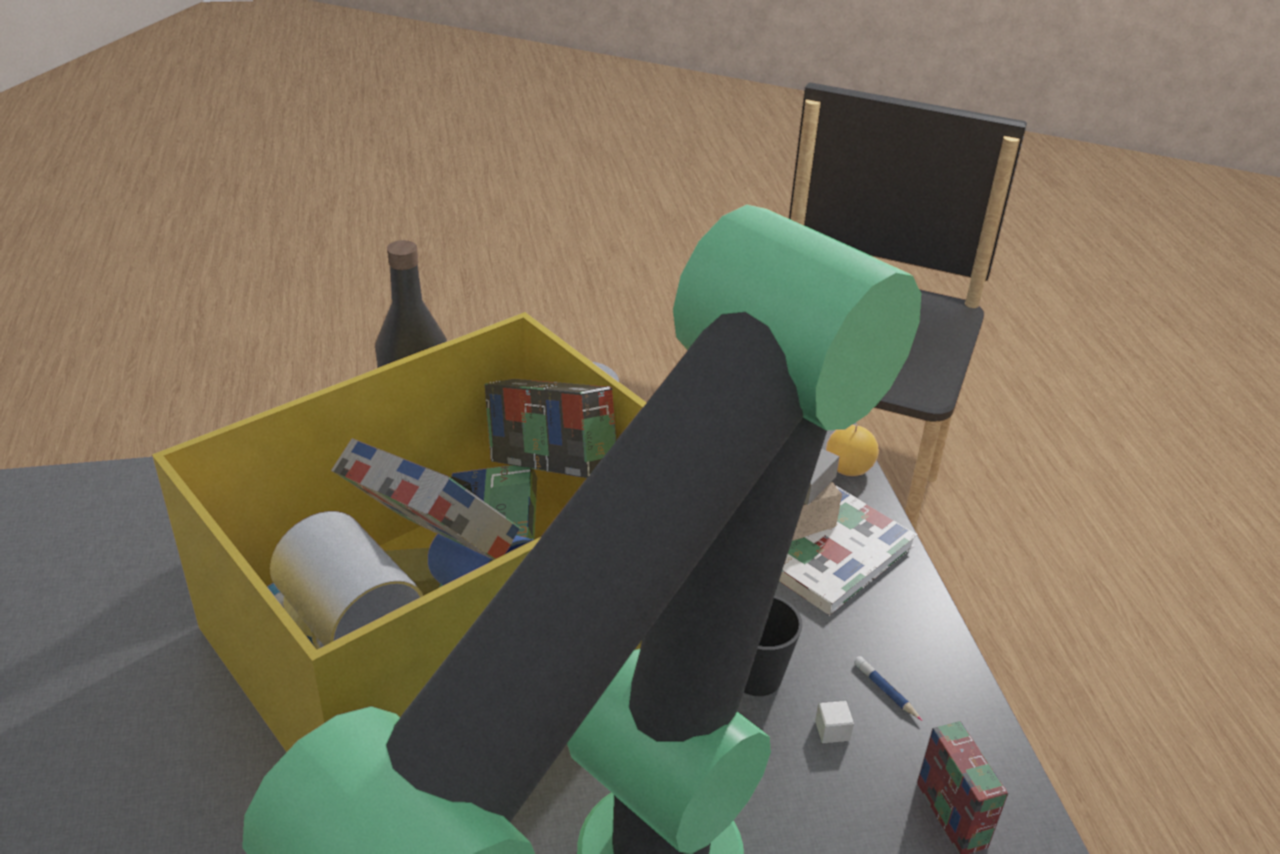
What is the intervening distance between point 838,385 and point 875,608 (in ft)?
1.97

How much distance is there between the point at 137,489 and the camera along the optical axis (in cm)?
135.2

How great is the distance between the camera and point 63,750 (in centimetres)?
107.1

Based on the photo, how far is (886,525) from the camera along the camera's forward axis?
1.32 metres

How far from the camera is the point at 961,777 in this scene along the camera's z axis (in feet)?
3.26

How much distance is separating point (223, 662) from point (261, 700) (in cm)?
10.0

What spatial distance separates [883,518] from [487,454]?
0.44 metres

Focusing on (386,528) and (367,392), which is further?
(386,528)

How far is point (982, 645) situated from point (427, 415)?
4.794 ft

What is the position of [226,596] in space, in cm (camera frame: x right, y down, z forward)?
(-35.5, 14.6, 103.3)

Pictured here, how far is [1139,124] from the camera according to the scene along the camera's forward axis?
414.1 centimetres

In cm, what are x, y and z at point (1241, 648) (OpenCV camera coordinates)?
(117.2, 43.1, 234.0)

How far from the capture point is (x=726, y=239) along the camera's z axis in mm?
723

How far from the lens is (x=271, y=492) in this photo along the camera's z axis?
3.798 feet

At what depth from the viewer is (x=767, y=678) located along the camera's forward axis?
112.7 cm

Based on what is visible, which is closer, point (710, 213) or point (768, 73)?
point (710, 213)

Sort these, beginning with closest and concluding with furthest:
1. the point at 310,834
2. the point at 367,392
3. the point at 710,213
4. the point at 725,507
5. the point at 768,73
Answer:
the point at 310,834 < the point at 725,507 < the point at 367,392 < the point at 710,213 < the point at 768,73
